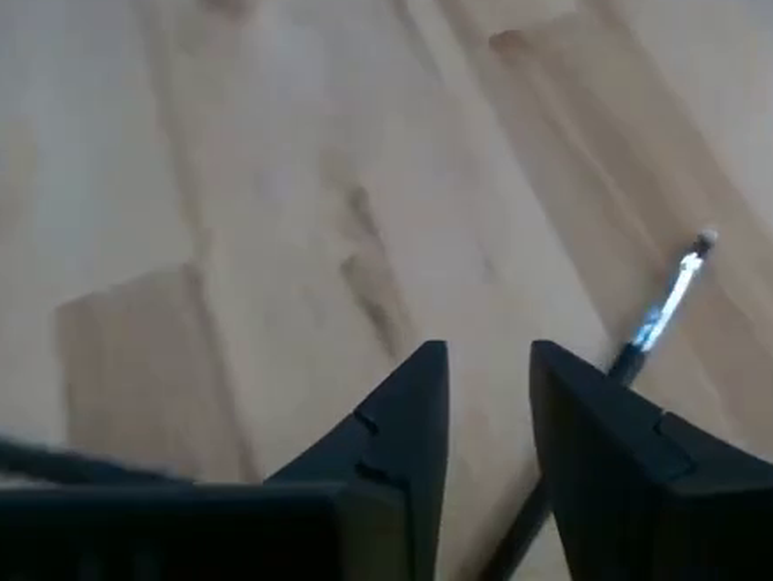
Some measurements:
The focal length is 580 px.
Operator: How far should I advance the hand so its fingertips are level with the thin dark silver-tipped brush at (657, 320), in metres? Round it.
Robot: 0.04 m
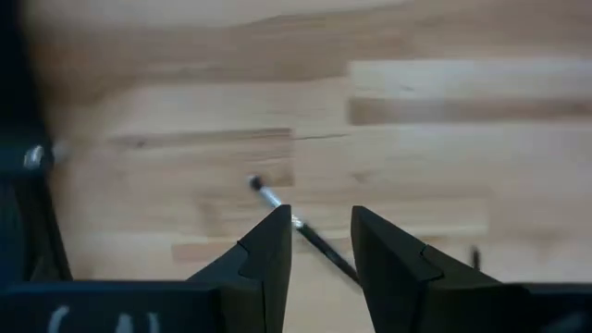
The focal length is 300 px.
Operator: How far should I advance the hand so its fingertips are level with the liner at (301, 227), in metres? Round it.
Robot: 0.11 m
